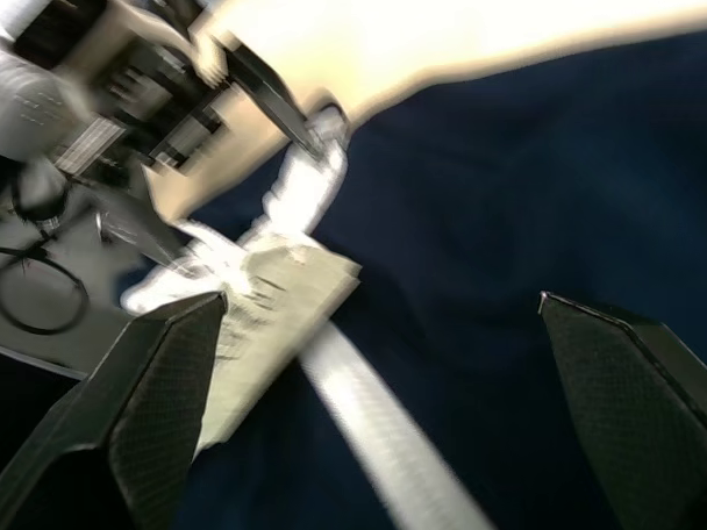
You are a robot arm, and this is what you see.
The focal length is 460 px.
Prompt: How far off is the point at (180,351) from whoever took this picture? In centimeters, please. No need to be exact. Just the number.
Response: 8

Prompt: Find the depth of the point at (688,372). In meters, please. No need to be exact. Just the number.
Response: 0.06

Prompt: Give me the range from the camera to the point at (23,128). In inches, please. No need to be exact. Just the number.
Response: 8

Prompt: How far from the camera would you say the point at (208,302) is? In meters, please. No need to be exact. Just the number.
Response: 0.09

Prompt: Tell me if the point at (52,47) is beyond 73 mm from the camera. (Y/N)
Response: Y

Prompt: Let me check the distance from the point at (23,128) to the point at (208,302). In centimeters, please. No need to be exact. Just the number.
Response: 17

